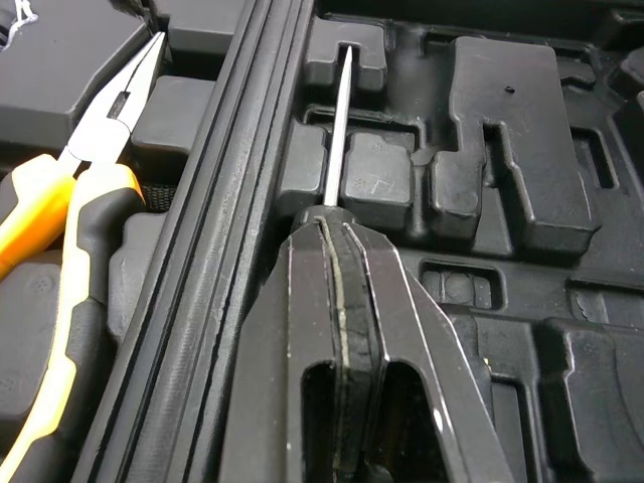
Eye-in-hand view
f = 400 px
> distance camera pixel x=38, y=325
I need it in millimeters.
89mm
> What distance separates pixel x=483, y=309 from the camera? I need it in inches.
4in
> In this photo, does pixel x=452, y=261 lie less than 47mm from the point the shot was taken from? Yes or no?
no
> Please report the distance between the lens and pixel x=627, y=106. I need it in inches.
6in
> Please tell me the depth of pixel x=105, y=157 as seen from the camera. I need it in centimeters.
11cm
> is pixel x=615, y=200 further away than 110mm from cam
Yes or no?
yes
